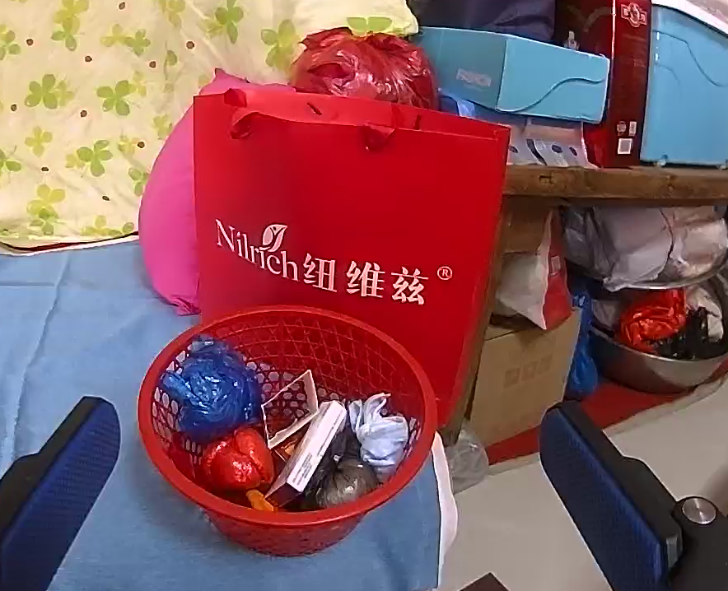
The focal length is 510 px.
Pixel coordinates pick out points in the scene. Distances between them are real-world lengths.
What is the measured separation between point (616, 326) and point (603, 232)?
0.28 metres

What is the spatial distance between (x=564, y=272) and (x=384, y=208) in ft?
2.17

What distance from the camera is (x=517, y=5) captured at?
70.9 cm

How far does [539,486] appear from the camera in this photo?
1019 millimetres

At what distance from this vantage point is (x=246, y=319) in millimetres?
483

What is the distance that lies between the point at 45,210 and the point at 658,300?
1.53m

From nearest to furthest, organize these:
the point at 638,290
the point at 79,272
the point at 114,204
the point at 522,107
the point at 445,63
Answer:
the point at 522,107, the point at 445,63, the point at 79,272, the point at 114,204, the point at 638,290

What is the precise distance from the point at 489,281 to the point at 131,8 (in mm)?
1076

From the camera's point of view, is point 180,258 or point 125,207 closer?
point 180,258

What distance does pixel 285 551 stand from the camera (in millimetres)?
405

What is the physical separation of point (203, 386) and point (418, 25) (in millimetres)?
724

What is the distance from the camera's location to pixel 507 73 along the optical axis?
2.065 ft

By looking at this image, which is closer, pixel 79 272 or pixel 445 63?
pixel 445 63

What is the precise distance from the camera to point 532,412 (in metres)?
1.16

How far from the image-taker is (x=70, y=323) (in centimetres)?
68.0

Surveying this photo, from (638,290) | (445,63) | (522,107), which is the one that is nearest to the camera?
(522,107)

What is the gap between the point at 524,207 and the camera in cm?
78.4

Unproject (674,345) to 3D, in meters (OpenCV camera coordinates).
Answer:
(0.837, 0.150, 1.178)

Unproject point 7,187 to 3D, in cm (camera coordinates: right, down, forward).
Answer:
(-84.6, -24.3, 96.8)

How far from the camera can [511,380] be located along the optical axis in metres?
1.06

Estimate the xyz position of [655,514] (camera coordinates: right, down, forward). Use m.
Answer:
(0.049, 0.038, 0.069)

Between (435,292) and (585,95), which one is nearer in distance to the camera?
(435,292)

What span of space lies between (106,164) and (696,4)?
138.2 centimetres
